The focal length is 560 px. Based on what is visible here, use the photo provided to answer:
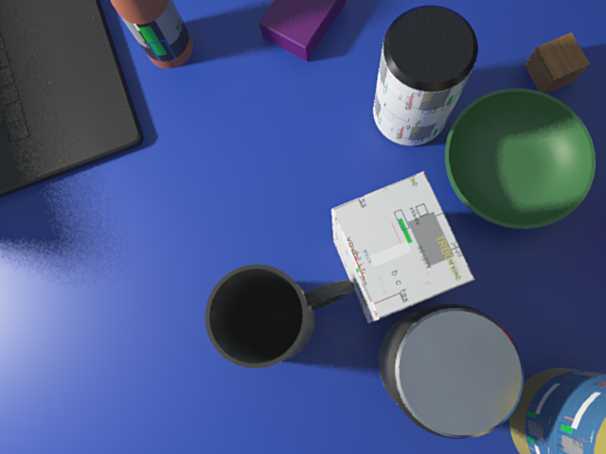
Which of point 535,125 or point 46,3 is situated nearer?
point 535,125

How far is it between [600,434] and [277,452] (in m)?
0.252

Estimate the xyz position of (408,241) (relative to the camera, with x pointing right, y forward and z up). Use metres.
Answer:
(0.067, 0.359, -0.009)

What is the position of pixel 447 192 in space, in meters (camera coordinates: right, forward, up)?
(0.127, 0.496, 0.030)

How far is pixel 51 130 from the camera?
1.699ft

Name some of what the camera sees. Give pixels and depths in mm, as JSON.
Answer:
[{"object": "bowl", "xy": [520, 158], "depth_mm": 493}, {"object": "can", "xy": [422, 73], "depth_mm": 389}, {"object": "box", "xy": [398, 247], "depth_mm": 359}, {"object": "jar", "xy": [452, 371], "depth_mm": 355}]

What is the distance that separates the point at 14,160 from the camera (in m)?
0.515

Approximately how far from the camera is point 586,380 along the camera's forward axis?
374 millimetres

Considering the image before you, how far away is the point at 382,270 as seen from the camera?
0.357 m

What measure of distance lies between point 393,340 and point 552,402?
0.384 feet

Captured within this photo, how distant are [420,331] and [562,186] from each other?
211 millimetres

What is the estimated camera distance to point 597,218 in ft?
1.585

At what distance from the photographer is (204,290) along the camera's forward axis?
0.493 m

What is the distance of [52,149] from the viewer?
0.514 meters

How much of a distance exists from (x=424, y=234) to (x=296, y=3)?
0.269 meters

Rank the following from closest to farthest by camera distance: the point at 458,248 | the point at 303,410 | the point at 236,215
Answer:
the point at 458,248, the point at 303,410, the point at 236,215

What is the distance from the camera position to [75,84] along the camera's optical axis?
1.723ft

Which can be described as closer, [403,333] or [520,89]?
[403,333]
